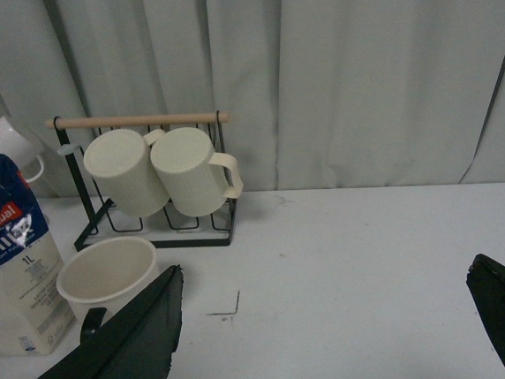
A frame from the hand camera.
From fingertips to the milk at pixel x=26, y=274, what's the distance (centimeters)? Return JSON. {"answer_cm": 33.6}
